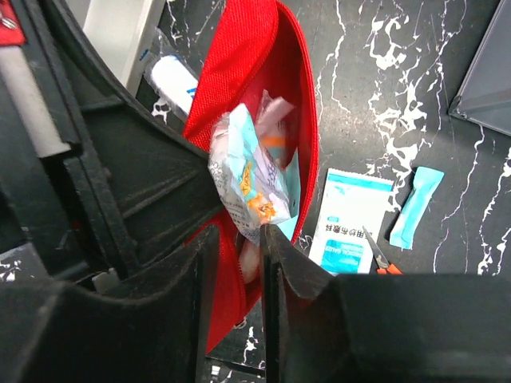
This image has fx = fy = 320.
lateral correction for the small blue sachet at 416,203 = right
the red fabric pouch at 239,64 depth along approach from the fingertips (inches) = 2.1
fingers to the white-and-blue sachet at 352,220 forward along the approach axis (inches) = 3.2
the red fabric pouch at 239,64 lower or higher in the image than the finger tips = higher
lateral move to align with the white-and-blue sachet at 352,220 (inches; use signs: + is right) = 3.9
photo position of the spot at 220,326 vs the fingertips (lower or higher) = lower
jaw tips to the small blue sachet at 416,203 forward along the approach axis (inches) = 3.4
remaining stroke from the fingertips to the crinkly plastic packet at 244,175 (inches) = 0.5
